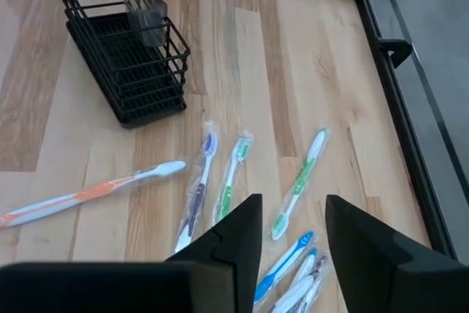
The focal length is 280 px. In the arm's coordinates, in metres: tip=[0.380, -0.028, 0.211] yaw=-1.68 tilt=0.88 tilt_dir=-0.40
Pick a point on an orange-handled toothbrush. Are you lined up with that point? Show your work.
Orange-handled toothbrush: at (85, 196)
Where the gripper would land, going straight down: (207, 264)
Error right in the image ≈ -0.128 m
Error up in the image ≈ 0.057 m
Image right, in the arm's axes = (cos(yaw), sin(yaw)) = (cos(-1.68), sin(-1.68)) = (-0.109, -0.994)
Image up, in the arm's axes = (-sin(yaw), cos(yaw)) = (0.994, -0.109)
Move = error right × image right + error up × image up = -0.128 × (-0.109, -0.994) + 0.057 × (0.994, -0.109) = (0.071, 0.121) m
Target = tip + move = (0.380, -0.028) + (0.071, 0.121) = (0.451, 0.093) m
Distance to move = √(0.071² + 0.121²) = 0.140 m
Lined up (within 0.02 m)? 0.140 ≥ 0.02, so no
